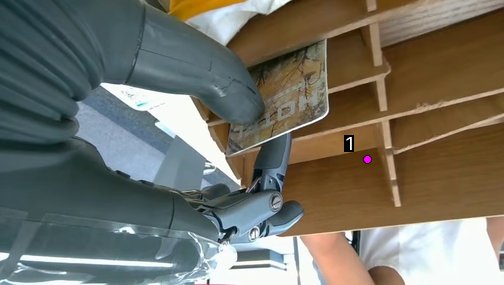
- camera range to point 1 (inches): 8.9
